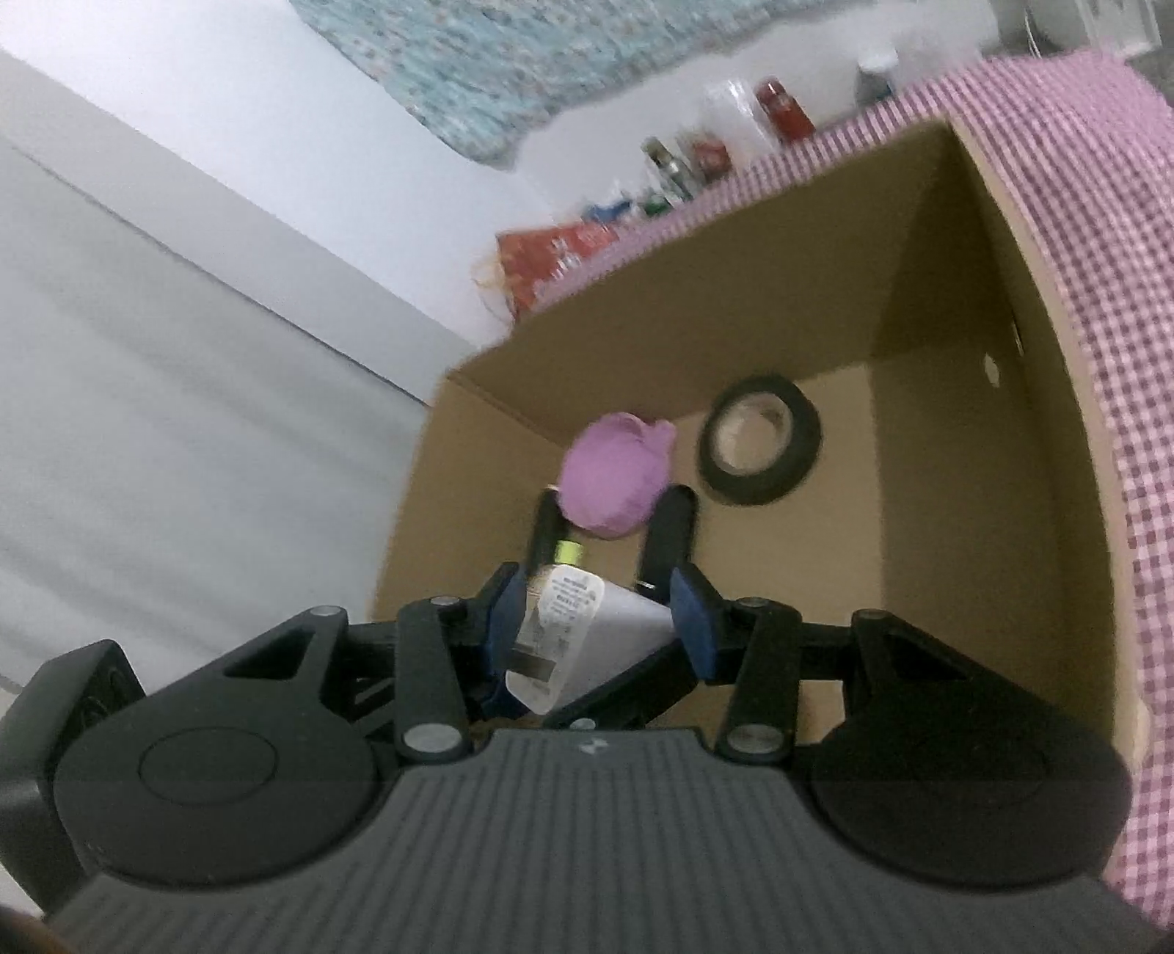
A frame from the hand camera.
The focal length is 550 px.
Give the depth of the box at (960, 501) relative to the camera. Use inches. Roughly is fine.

The depth is 8 inches.

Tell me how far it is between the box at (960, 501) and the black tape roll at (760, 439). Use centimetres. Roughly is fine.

Estimated: 11 centimetres.

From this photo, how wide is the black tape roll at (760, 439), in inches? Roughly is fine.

Looks like 3 inches.

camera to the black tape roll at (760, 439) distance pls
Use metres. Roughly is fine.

About 0.28 metres.

